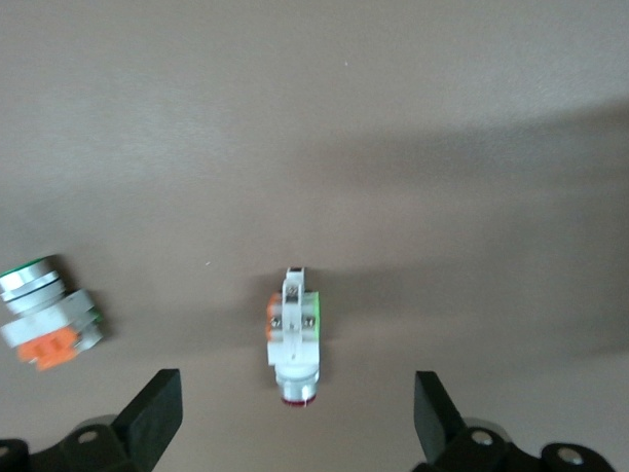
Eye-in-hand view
Does the red button at (294, 338) lie beyond 10 centimetres of the camera? Reply YES or NO.
YES
Can you tell how far the spot at pixel (201, 17) is from the camera? [cm]
22.6 centimetres
Next, the distance between the orange block at (51, 347) and the red button at (294, 338). [cm]
14.6 centimetres
Need depth of the spot at pixel (312, 435) from the camera. [cm]
28.6 centimetres
For the log: distance between the spot at pixel (152, 451) and the spot at pixel (66, 141)? [cm]
19.4 centimetres
Say whether the spot at pixel (585, 198) sits closer to the lens than the spot at pixel (152, 451) does. Reply YES or NO.
NO
What's the z-distance of the orange block at (51, 347) from the camera? [cm]
23.8 centimetres
